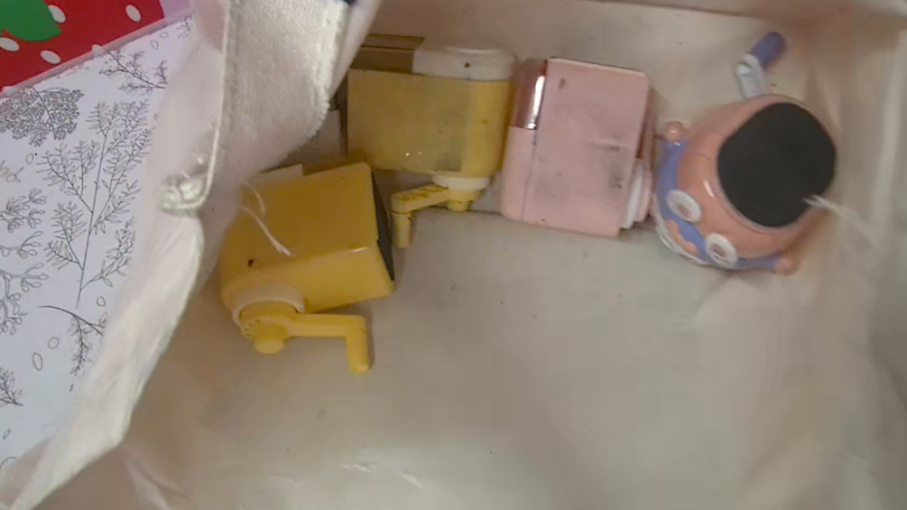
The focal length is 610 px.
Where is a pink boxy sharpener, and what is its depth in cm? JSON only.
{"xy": [577, 150], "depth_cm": 28.6}
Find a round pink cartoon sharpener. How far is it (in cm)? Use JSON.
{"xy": [739, 188], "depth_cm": 24.9}
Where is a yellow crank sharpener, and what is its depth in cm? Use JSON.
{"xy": [308, 253], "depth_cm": 28.6}
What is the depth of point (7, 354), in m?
0.330
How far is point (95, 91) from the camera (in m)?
0.439
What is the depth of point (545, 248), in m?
0.316
